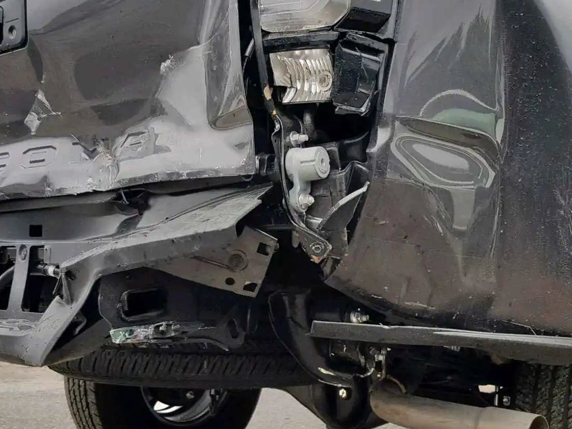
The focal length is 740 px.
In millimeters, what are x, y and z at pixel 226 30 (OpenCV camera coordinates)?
(-129, -396, 1589)

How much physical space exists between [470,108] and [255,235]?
559mm

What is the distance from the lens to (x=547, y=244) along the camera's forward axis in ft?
5.91

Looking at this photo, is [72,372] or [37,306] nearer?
[37,306]

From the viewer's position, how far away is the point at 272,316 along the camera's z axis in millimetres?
1889

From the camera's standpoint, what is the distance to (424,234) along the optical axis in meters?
1.58

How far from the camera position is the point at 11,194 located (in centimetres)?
208

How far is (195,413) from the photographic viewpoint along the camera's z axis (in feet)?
11.7

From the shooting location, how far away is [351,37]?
4.89 feet

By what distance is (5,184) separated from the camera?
2101 millimetres

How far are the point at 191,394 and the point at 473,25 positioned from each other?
2.36 meters

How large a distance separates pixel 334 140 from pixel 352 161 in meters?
0.08

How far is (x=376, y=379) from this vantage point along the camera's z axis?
206cm

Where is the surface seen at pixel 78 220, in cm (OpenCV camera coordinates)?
(-55, 2, 197)

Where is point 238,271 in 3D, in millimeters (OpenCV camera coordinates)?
(-100, 119, 1565)

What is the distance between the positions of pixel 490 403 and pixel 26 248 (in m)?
1.39

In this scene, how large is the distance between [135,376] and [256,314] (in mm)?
648

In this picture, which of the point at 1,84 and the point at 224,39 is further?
the point at 1,84

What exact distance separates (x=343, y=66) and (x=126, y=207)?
71 cm

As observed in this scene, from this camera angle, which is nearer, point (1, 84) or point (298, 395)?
point (1, 84)

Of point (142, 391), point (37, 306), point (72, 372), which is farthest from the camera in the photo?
point (142, 391)

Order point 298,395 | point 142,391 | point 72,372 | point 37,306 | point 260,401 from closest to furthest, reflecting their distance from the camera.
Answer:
point 37,306, point 72,372, point 298,395, point 142,391, point 260,401

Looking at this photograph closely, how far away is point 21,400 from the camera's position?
5105mm
